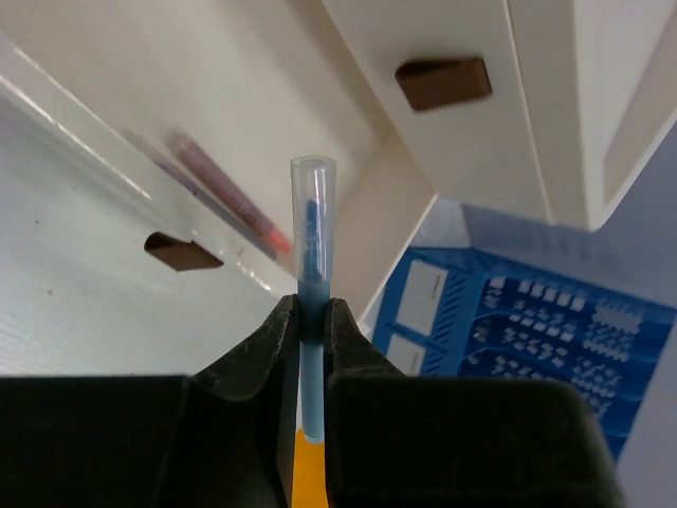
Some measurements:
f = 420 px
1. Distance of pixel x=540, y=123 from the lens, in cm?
Around 16.7 centimetres.
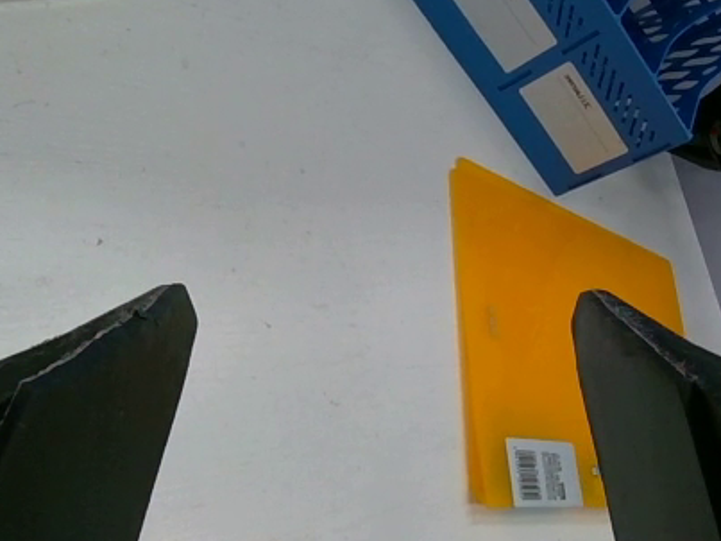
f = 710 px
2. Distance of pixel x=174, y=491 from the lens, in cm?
Around 32.3 centimetres.
